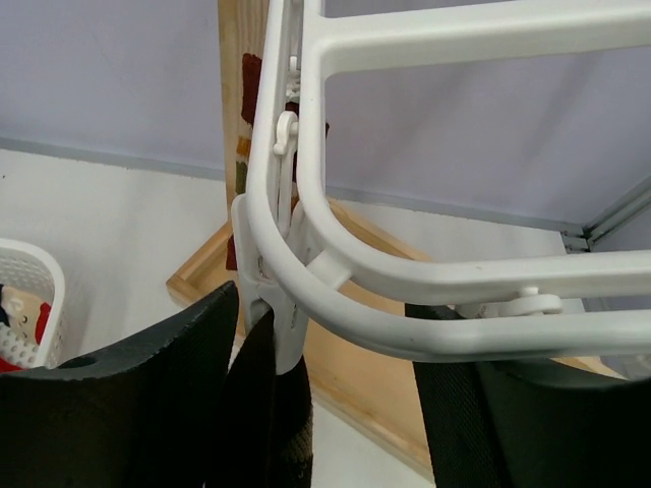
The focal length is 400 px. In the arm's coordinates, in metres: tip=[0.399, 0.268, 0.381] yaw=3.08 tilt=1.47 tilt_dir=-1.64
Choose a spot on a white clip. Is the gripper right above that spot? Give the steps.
White clip: at (272, 305)
Spot straight below the gripper: (319, 291)
Offset right in the image ≈ -0.017 m
Offset up in the image ≈ -0.007 m
Image right, in the arm's axes = (cos(yaw), sin(yaw)) = (cos(3.08), sin(3.08)) = (-0.998, 0.062)
Image up, in the arm's axes = (-sin(yaw), cos(yaw)) = (-0.062, -0.998)
Move = offset right × image right + offset up × image up = -0.017 × (-0.998, 0.062) + (-0.007) × (-0.062, -0.998) = (0.017, 0.006) m
Goal = tip + move = (0.399, 0.268) + (0.017, 0.006) = (0.416, 0.274) m
Length of the move = √(0.017² + 0.006²) = 0.018 m
Lined up (within 0.02 m)? 0.018 < 0.02, so yes
